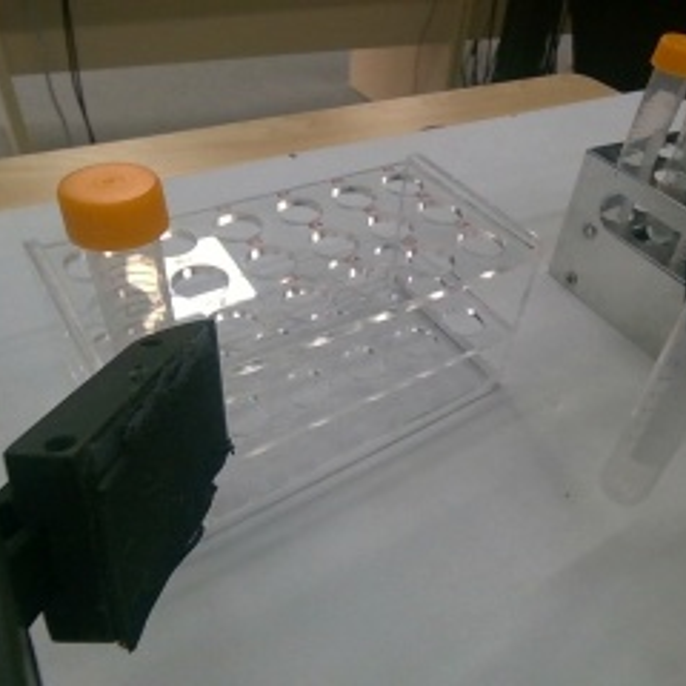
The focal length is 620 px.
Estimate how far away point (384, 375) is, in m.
0.22
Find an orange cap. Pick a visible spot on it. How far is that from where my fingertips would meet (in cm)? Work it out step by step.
Where the fingertips would meet: pixel (468, 354), depth ≈ 11.2 cm
Orange cap: pixel (110, 195), depth ≈ 12.7 cm
Forward = object depth - fingertip depth = 12.7 - 11.2 = 1.5 cm
Right of the fingertips ≈ -7.2 cm
Down from the fingertips ≈ -3.2 cm
Distance = sqrt(forward^2 + right^2 + down^2) = sqrt(1.5^2 + (-7.2)^2 + (-3.2)^2) = 8.0 cm
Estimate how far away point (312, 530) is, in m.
0.21
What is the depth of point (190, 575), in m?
0.19
